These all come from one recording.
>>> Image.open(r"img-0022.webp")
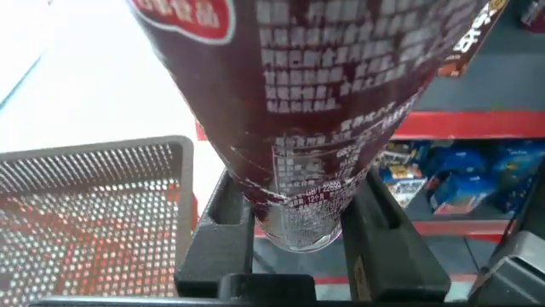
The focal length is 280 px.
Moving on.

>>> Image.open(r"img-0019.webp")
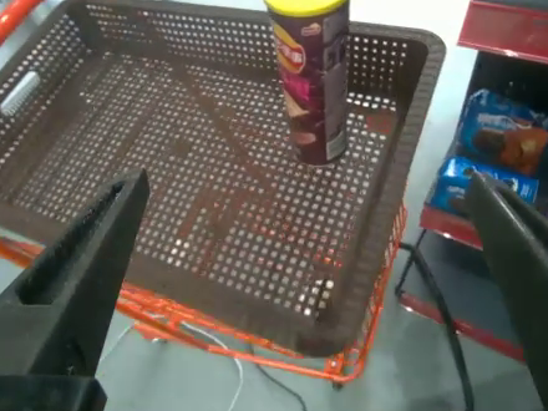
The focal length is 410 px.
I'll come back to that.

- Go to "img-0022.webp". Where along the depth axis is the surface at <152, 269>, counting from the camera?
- 16.1 in
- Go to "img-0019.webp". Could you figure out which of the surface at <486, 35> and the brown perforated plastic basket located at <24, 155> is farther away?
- the brown perforated plastic basket located at <24, 155>
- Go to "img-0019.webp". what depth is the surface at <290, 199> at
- 18.4 in
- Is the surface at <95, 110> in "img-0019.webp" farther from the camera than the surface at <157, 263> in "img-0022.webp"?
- yep
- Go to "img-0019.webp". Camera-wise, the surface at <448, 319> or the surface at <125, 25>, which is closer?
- the surface at <125, 25>
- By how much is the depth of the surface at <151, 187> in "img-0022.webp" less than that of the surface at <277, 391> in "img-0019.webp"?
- 23.5 in
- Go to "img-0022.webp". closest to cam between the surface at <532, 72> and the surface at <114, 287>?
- the surface at <114, 287>
